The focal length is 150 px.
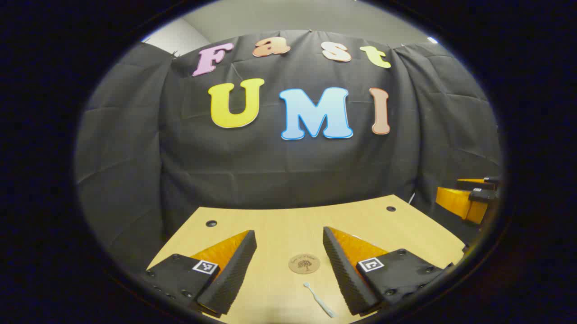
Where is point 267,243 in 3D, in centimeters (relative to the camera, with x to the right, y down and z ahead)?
(-7.4, 31.5, 43.5)

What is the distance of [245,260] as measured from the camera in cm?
9.2

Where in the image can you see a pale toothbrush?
(318,300)

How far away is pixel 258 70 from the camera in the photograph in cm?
61.3

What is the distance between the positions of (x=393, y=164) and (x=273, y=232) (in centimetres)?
81.8

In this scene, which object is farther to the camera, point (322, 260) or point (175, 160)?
point (175, 160)

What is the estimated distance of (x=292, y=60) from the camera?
60.4 centimetres

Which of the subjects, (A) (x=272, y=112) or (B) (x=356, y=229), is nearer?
(B) (x=356, y=229)

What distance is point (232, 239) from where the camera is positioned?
4.28 inches

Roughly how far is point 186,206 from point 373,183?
3.986ft

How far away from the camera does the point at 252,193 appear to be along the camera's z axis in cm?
74.2

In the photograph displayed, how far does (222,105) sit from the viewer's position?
2.134 ft

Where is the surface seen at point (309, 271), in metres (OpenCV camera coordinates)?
(0.061, 0.349, 0.304)

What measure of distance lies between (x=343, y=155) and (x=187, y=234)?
85.2cm

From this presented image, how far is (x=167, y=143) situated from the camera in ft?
2.152

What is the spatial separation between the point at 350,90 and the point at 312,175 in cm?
59.9

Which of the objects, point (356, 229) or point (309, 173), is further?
point (309, 173)

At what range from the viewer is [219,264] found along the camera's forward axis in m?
0.067

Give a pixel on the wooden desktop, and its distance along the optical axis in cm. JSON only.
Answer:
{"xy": [289, 221], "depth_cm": 57.6}

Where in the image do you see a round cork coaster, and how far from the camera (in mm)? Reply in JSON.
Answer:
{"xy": [304, 263], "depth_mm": 338}
